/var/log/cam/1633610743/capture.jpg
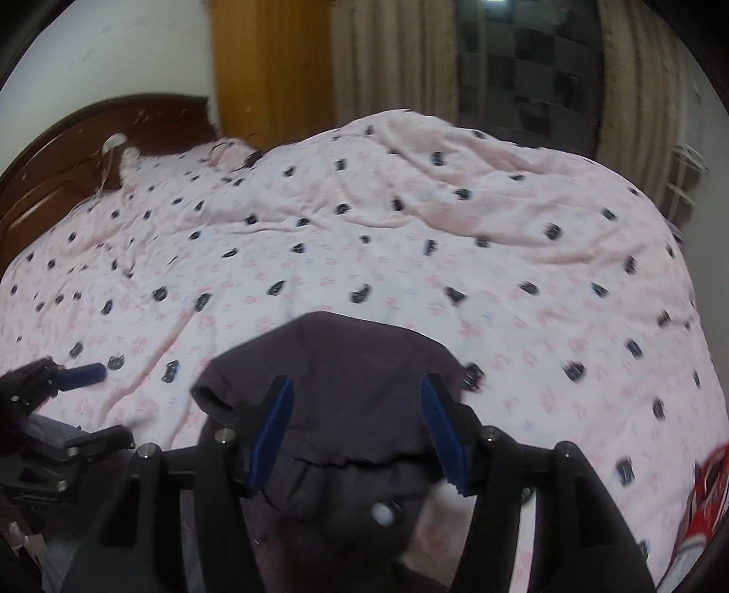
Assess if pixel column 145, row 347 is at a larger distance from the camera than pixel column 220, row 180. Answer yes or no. No
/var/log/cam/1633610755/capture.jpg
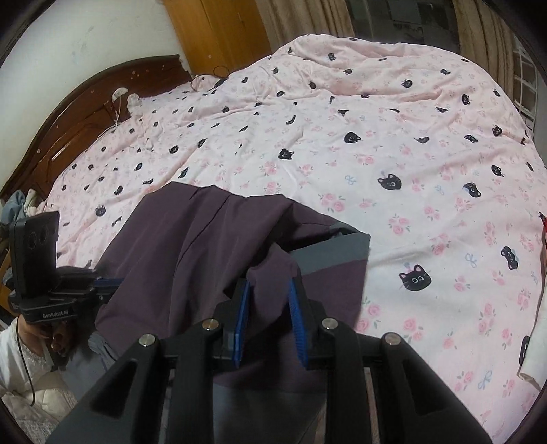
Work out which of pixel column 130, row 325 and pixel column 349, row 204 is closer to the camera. pixel column 130, row 325
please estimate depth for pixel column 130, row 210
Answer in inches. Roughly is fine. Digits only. 14
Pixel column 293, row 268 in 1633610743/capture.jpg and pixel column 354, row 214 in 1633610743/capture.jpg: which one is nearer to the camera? pixel column 293, row 268 in 1633610743/capture.jpg
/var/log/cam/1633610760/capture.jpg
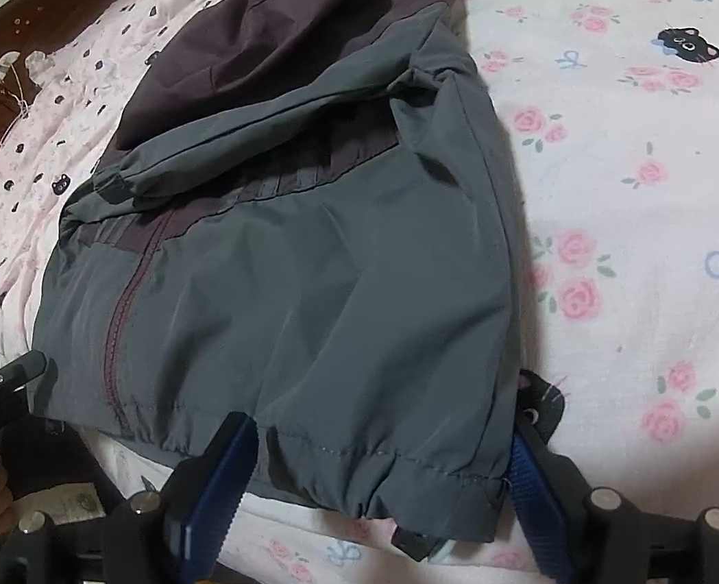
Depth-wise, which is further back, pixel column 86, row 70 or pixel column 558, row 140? pixel column 86, row 70
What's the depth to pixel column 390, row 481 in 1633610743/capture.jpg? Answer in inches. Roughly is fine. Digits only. 6
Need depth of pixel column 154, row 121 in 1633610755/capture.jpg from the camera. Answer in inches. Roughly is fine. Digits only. 33
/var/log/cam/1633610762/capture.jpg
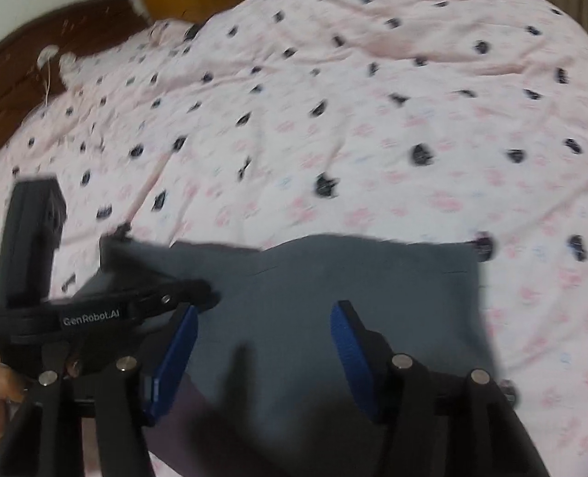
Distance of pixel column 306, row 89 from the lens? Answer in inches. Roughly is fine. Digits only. 17
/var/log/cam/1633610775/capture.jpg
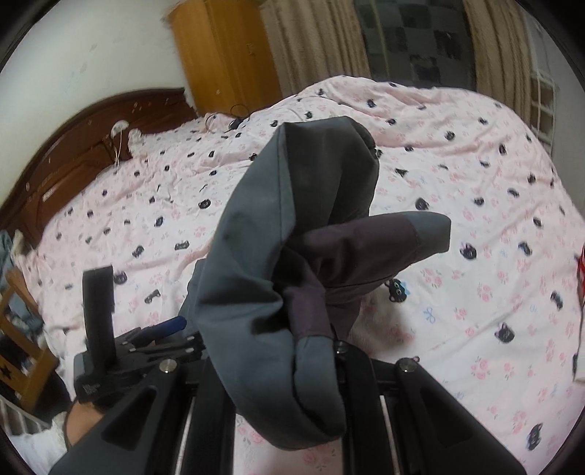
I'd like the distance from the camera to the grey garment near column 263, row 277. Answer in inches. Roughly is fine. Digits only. 3
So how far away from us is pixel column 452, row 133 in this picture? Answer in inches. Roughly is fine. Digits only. 17
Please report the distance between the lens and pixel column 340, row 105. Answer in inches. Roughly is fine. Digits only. 25
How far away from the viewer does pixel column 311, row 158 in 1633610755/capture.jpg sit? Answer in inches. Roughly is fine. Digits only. 12
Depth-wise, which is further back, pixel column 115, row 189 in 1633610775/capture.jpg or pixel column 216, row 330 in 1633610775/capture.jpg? pixel column 115, row 189 in 1633610775/capture.jpg
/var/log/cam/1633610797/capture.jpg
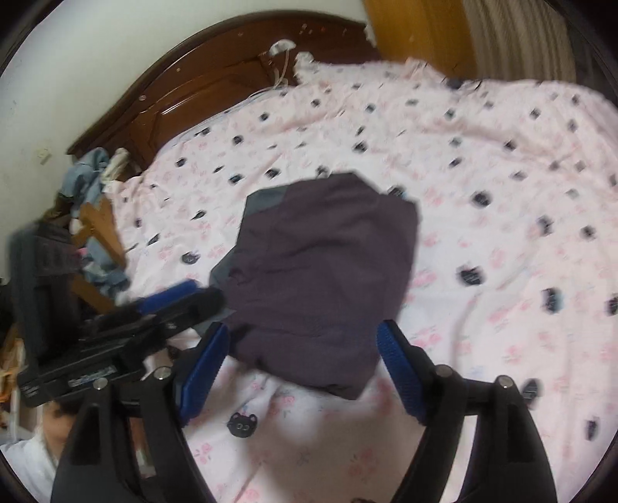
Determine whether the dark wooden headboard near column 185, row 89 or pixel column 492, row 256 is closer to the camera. pixel column 492, row 256
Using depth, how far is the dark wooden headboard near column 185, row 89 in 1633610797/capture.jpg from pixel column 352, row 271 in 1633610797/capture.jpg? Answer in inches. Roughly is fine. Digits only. 42
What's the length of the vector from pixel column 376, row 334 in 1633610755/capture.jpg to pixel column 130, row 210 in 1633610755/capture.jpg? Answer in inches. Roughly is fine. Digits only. 18
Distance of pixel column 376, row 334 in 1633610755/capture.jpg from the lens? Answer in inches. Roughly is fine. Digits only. 5
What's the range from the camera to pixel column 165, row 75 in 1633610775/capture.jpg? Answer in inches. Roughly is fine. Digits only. 45
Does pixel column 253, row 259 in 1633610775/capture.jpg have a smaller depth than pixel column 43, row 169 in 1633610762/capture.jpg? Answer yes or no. Yes
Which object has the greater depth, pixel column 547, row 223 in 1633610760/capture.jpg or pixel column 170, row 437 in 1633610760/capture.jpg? pixel column 170, row 437 in 1633610760/capture.jpg
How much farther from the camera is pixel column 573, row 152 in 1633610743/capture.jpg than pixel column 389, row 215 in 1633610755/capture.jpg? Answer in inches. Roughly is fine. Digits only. 37
